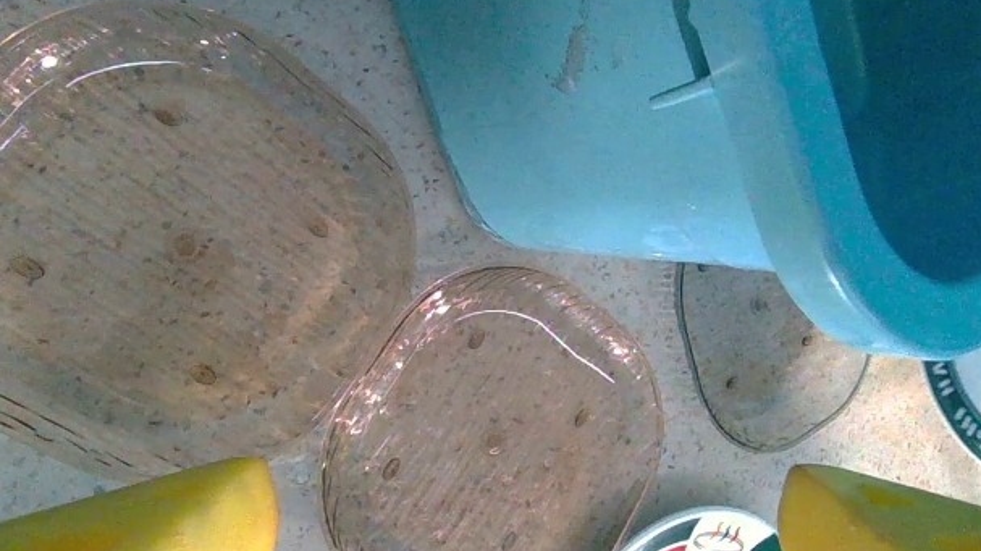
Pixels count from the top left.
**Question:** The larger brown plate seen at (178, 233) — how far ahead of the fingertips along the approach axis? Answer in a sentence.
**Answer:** To be level with the larger brown plate seen at (178, 233), the gripper must still advance 0.128 meters.

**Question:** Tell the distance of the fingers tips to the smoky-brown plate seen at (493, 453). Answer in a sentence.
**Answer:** From the end effector fingertips to the smoky-brown plate seen at (493, 453) it is 0.186 meters.

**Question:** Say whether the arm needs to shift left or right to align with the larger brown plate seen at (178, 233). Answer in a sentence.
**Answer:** With respect to the fingers, the larger brown plate seen at (178, 233) is located on the left.

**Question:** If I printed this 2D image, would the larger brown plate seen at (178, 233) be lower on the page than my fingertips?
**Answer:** No.

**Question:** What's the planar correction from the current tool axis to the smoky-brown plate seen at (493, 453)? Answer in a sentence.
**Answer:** In the gripper frame, pointing the fingers straight at the smoky-brown plate seen at (493, 453) calls for a shift of 0.014 meters left and 0.123 meters down.

